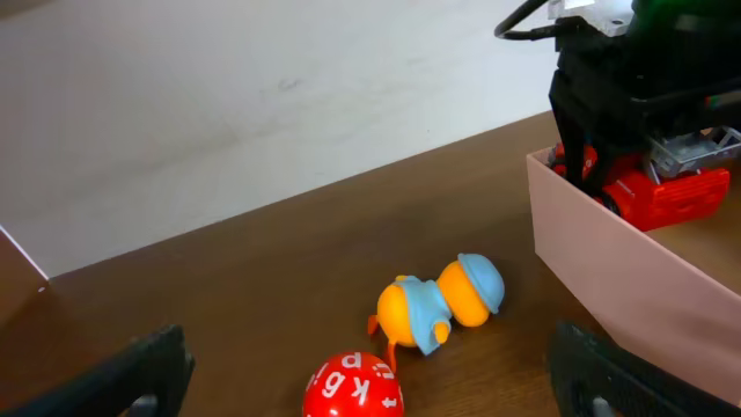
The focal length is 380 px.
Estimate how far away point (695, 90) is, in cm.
17.2
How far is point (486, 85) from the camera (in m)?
0.585
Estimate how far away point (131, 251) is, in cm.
64.4
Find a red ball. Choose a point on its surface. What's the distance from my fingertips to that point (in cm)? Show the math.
Where the fingertips would meet: at (368, 342), depth ≈ 9.5 cm
Red ball: at (353, 389), depth ≈ 21.2 cm
Forward = object depth - fingertip depth = 21.2 - 9.5 = 11.7 cm
Right of the fingertips ≈ -1.0 cm
Down from the fingertips ≈ 6.8 cm
Distance = sqrt(forward^2 + right^2 + down^2) = sqrt(11.7^2 + (-1.0)^2 + 6.8^2) = 13.6 cm
